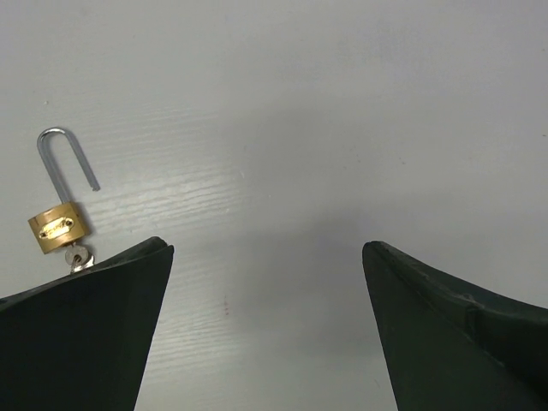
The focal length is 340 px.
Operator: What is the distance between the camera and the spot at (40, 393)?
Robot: 6.9 centimetres
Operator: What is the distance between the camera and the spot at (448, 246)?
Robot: 25.6 centimetres
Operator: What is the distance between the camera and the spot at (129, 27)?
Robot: 24.4 centimetres
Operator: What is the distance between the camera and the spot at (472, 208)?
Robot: 25.9 centimetres
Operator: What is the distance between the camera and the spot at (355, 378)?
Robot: 24.6 centimetres
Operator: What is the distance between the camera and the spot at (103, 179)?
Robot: 23.8 centimetres
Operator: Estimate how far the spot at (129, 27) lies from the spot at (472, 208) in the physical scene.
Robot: 29.2 centimetres
